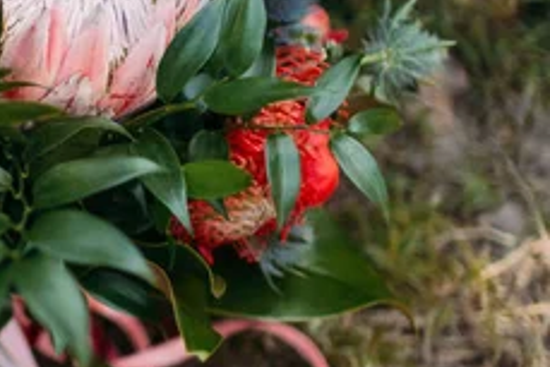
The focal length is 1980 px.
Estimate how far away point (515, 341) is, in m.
1.082
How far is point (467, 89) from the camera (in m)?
1.170
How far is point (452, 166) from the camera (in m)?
1.144
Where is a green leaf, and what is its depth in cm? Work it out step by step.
Pixel: (306, 281)
Opposite edges: (224, 291), (378, 274)
Size in the image = √((378 − 224)² + (291 − 274)²) = 155 px
Physical size ≈ 7.3 cm
Depth = focal length × physical size ÷ size in the image = 1980 × 7.3 ÷ 155 = 93.3 cm
